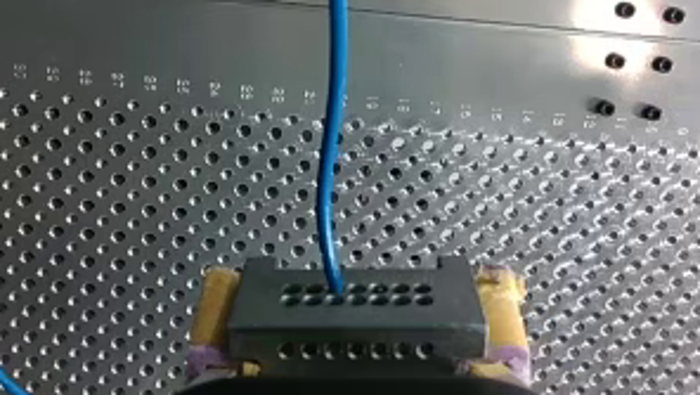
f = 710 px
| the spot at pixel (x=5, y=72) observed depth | 0.442 m |
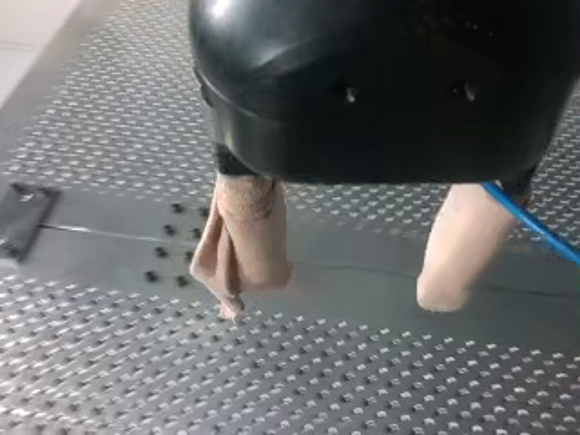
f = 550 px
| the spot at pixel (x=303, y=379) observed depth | 0.477 m |
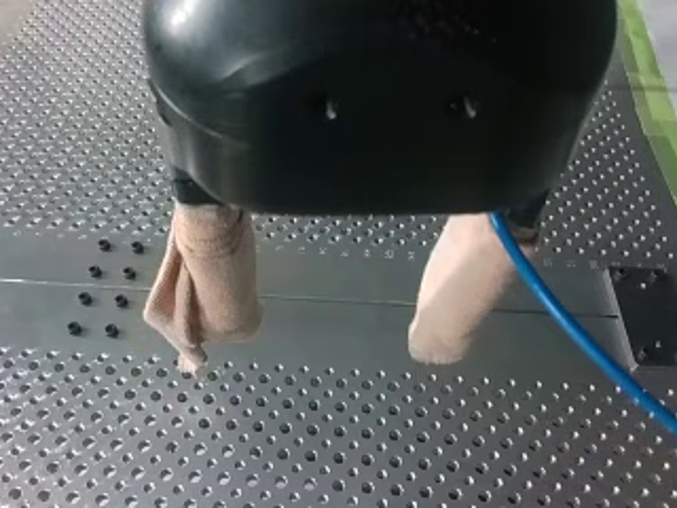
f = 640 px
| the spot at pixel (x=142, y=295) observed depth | 0.538 m |
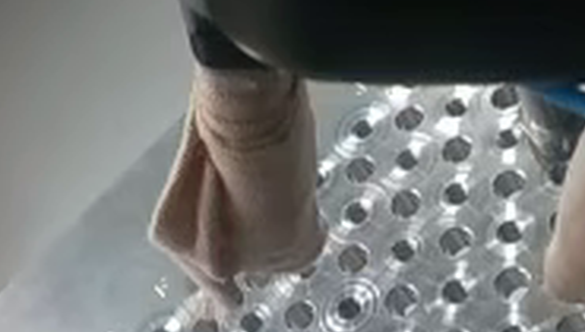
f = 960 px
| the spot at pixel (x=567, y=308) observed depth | 0.210 m |
